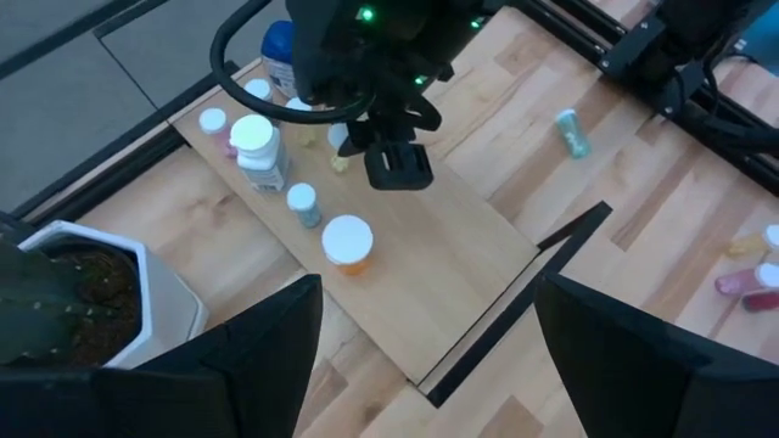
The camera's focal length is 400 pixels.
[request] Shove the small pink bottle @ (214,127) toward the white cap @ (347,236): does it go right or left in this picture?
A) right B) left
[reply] A) right
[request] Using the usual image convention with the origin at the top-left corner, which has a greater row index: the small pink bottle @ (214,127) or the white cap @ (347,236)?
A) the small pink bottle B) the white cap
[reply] B) the white cap
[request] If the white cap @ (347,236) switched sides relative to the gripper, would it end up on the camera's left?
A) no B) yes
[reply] A) no
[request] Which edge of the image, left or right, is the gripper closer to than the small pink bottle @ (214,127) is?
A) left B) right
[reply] B) right
